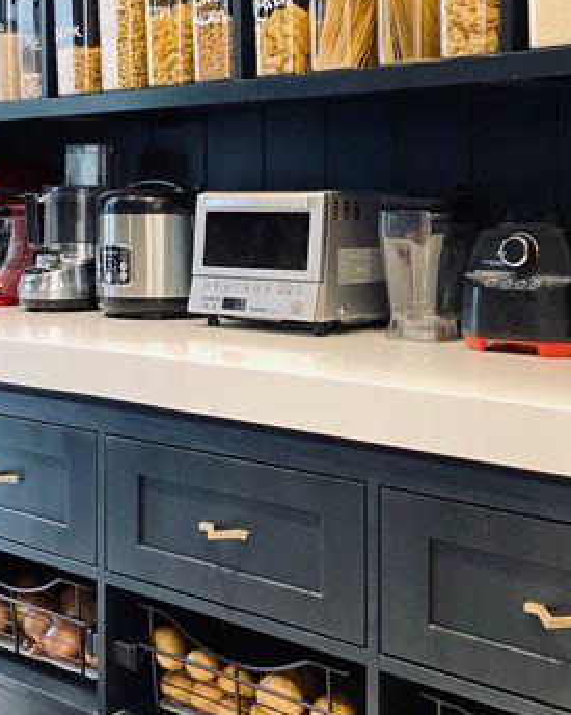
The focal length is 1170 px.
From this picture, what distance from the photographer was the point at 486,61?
1.60 m

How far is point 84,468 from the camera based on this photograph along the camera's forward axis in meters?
1.77

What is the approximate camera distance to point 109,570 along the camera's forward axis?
176 cm

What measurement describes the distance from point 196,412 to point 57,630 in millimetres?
575

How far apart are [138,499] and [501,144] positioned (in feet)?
2.81

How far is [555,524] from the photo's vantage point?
1252 mm

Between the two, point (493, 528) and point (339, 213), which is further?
point (339, 213)

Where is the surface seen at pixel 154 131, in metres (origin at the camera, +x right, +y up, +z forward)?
(-0.29, 0.49, 2.52)

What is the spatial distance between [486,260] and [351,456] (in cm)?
43

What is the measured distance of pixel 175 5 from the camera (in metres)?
2.07

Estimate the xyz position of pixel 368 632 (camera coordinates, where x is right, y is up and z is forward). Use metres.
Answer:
(0.10, -0.33, 1.44)

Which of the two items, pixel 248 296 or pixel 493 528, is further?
pixel 248 296

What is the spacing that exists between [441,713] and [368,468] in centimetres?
31

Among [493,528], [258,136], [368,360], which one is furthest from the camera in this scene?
[258,136]

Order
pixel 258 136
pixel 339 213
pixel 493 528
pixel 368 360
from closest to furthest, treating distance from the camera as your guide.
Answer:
pixel 493 528 < pixel 368 360 < pixel 339 213 < pixel 258 136

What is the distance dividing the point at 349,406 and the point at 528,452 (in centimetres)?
24

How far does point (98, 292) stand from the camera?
2.19m

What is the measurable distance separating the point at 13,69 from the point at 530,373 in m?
1.41

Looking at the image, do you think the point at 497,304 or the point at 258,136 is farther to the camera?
the point at 258,136

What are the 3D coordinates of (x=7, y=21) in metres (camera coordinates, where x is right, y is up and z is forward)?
(-0.59, 0.71, 2.41)

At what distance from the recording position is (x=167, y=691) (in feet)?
5.84

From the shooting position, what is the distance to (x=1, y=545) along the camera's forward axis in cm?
193

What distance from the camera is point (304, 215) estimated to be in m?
1.86
